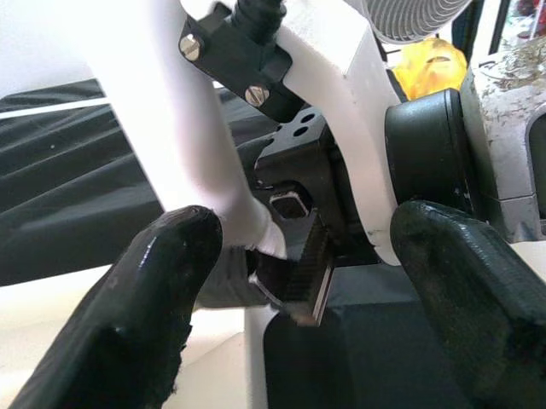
* **larger camera distance pixel (x=389, y=185) or pixel (x=465, y=324):** pixel (x=389, y=185)
* **pixel (x=331, y=269) distance to camera (meters):** 0.119
* **distance from camera to pixel (x=286, y=167) (meters):** 0.111
* **pixel (x=272, y=77) camera range (meters):** 0.088
* **dist pixel (x=286, y=167) to pixel (x=264, y=50) (meters):** 0.038
* **deeper object, pixel (x=487, y=331) vs pixel (x=264, y=50):** pixel (x=264, y=50)
